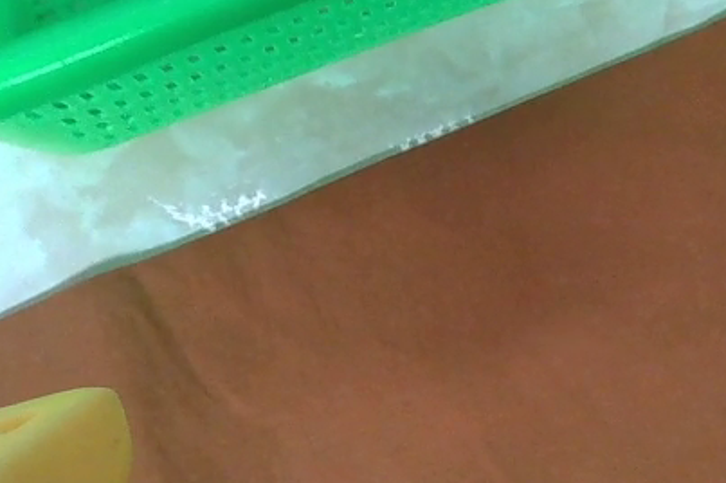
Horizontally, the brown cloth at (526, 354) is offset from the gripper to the right.
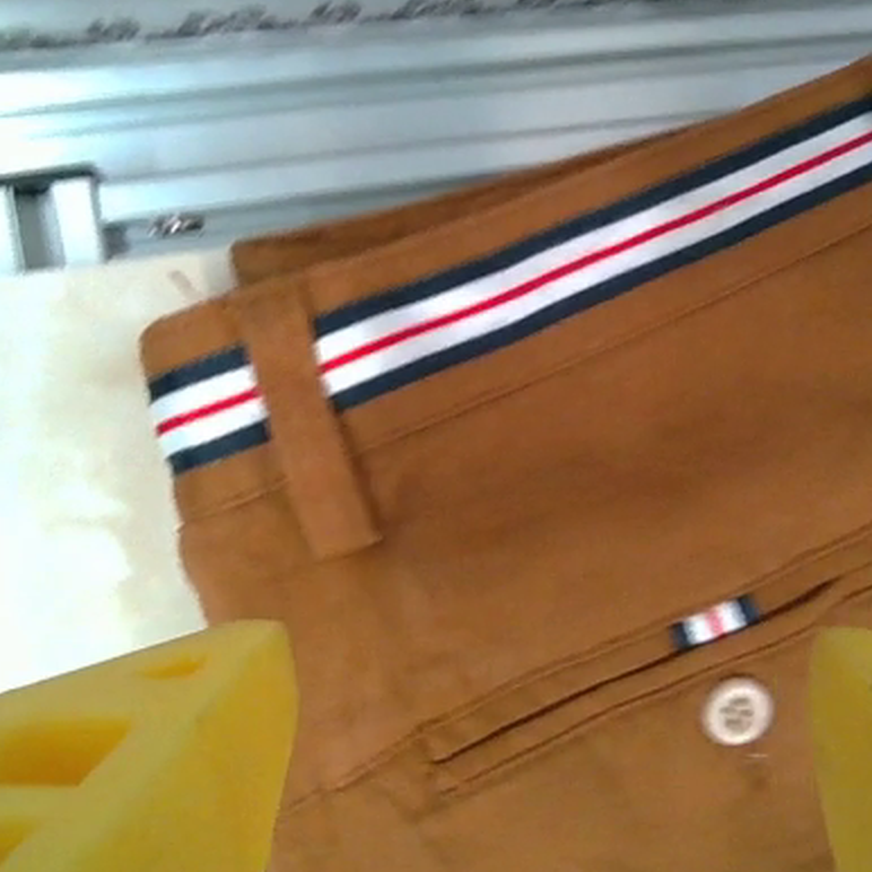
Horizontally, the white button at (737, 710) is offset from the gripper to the right.
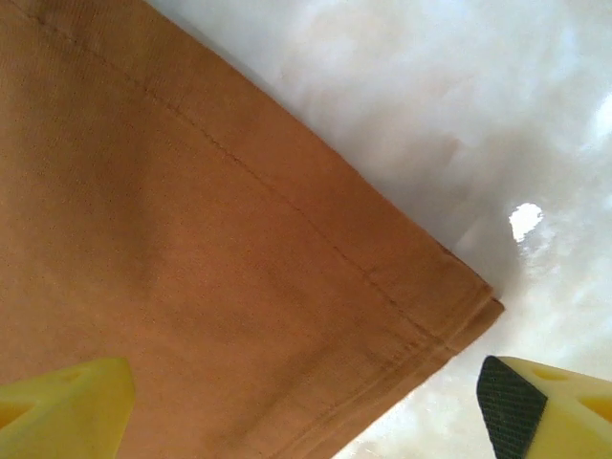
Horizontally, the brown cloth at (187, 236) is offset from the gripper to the left.
